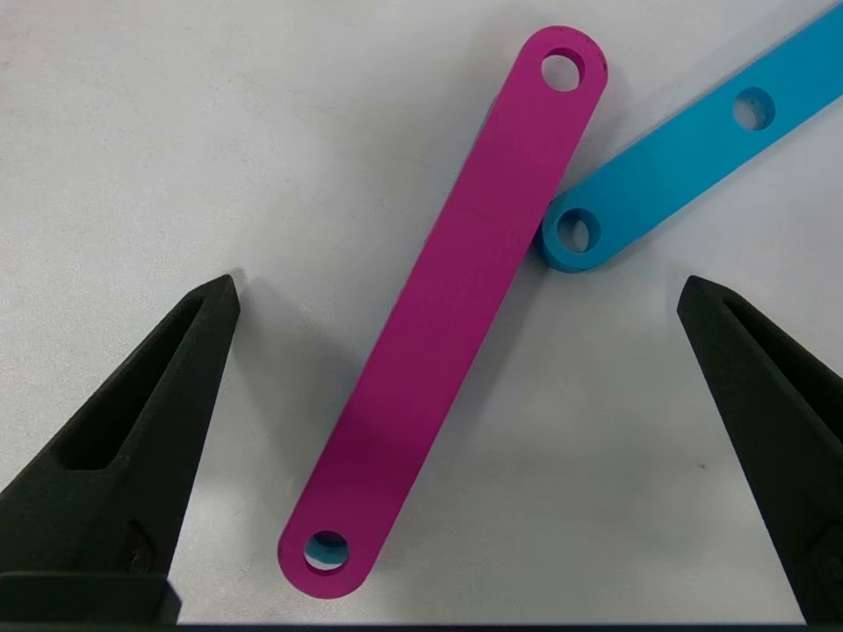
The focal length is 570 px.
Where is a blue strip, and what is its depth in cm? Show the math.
Location: (728, 133)
Edge pixels: (720, 84), (765, 148)
Size in the image = √((765 − 720)² + (148 − 84)²) = 78 px
Physical size ≈ 1.8 cm
Depth = focal length × physical size / size in the image = 570 × 1.8 / 78 = 13.2 cm
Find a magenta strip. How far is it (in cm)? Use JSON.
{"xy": [455, 307], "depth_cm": 11.9}
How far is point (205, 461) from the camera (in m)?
0.131
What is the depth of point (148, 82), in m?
0.130
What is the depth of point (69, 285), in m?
0.128
